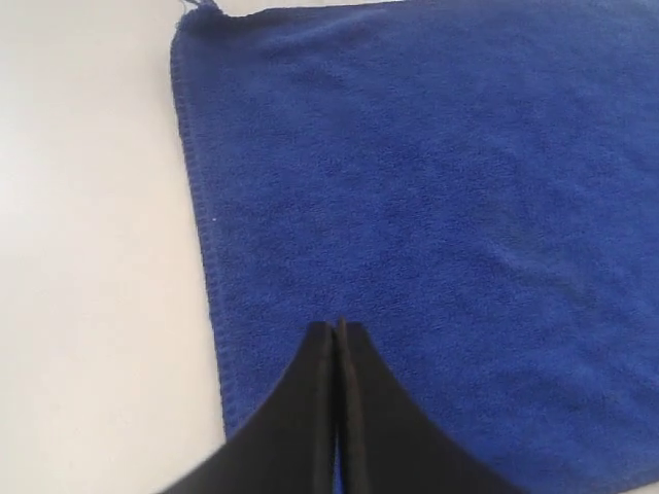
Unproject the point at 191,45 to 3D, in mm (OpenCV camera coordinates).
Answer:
(-76, -100, 285)

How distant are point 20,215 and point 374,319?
16.3 cm

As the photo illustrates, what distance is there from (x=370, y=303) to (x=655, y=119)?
0.701 ft

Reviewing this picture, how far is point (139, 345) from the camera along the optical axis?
207mm

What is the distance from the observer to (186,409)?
20.2 cm

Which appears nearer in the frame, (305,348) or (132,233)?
(305,348)

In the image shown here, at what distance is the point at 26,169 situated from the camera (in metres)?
0.24

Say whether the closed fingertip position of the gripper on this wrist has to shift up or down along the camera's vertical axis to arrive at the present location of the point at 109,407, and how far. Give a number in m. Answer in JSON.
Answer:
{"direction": "down", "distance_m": 0.038}

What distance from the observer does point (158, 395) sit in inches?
7.91

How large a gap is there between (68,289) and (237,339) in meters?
0.07

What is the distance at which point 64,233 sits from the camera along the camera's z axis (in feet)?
0.73

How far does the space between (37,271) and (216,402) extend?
0.10 meters

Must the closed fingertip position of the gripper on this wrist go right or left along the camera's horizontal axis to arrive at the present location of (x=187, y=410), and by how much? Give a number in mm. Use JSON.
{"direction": "left", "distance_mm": 57}

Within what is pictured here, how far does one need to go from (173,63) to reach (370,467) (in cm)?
25.9

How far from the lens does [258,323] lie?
0.710ft

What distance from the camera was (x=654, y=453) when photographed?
0.21 metres

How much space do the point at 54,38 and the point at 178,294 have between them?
0.536 feet

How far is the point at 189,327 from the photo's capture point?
0.21 metres

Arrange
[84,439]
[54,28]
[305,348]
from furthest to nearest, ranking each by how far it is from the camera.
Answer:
[54,28] → [84,439] → [305,348]

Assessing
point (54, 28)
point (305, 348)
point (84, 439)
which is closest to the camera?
point (305, 348)

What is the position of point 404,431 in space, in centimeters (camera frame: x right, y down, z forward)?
(1.1, 3.0, 7.3)

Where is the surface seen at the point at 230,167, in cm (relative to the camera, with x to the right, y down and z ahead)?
(-4.8, -2.8, 25.2)

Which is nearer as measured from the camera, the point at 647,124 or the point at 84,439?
the point at 84,439

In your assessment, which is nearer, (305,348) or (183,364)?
(305,348)

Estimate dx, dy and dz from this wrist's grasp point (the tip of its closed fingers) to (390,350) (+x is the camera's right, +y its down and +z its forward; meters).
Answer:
(0.026, 0.023, 0.099)

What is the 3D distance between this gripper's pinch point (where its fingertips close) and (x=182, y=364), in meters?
0.11

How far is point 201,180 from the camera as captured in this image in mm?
246
